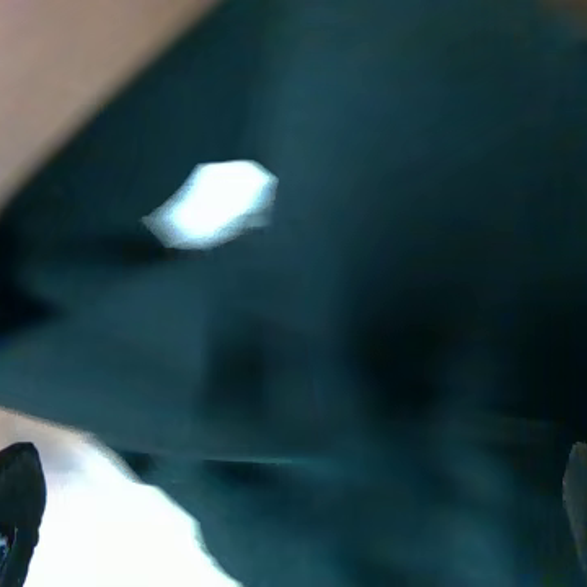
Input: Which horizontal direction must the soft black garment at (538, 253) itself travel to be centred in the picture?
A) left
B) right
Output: A) left
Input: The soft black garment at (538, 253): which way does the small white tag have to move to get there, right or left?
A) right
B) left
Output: A) right
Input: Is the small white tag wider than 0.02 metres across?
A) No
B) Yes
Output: B) Yes
